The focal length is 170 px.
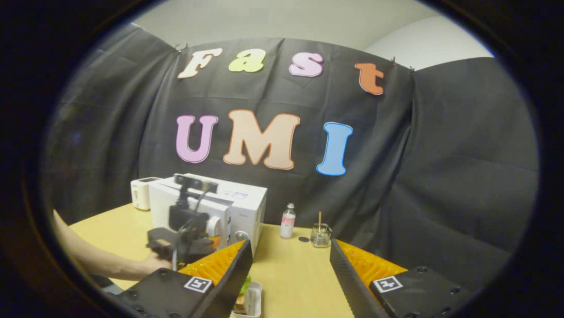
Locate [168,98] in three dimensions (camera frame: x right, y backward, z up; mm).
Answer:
(-780, -856, 487)

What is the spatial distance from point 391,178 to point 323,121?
532 mm

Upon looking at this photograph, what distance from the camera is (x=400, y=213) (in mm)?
659

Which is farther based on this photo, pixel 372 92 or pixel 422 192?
pixel 372 92

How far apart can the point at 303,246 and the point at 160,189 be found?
25.62 inches

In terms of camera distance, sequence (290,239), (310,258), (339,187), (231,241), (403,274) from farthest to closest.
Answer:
(339,187) → (290,239) → (310,258) → (231,241) → (403,274)

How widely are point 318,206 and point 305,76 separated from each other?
0.823 m

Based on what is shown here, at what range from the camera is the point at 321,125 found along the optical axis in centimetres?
81.9

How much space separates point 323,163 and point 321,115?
0.285 meters

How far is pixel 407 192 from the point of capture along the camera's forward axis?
658 mm

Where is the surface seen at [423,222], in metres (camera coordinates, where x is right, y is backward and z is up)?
(0.650, -0.493, -0.316)

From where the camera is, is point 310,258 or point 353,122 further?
point 353,122

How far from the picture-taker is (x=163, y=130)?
0.856m

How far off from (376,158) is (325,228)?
497 millimetres

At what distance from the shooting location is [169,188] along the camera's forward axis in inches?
18.54

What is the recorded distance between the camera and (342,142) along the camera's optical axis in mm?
815

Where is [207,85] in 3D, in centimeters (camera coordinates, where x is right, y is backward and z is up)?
(-45.9, -83.9, 51.3)

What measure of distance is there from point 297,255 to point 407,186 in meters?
0.673

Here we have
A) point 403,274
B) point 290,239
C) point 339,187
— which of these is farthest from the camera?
point 339,187

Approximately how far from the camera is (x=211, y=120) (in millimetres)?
832

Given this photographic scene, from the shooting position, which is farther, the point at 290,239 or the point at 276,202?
the point at 276,202

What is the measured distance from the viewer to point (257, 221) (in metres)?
0.512

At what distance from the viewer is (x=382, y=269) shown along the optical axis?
0.073 metres
